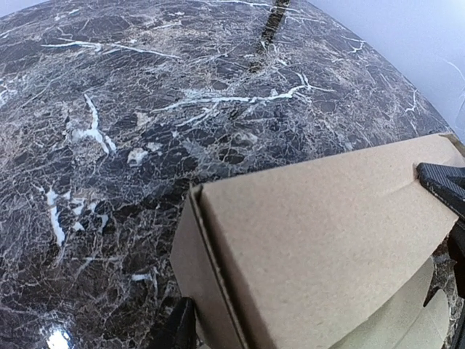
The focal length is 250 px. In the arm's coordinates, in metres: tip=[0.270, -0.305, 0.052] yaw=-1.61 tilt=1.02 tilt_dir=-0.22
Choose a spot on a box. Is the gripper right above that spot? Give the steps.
Box: at (298, 256)
Going straight down, the gripper lands at: (232, 307)
Offset right in the picture ~ 0.001 m
Offset up in the picture ~ 0.009 m
Picture right, in the arm's axes = (cos(yaw), sin(yaw)) = (cos(-1.61), sin(-1.61)) = (-0.039, -0.999)
Picture up, in the arm's axes = (-sin(yaw), cos(yaw)) = (0.999, -0.039)
Move = offset right * picture right + offset up * picture up = 0.001 * (-0.039, -0.999) + 0.009 * (0.999, -0.039) = (0.009, -0.001) m
New position = tip + move = (0.270, -0.305) + (0.009, -0.001) = (0.279, -0.306) m
Distance to move = sqrt(0.009**2 + (-0.001)**2) = 0.009 m
Lined up (within 0.02 m)? 0.009 < 0.02, so yes
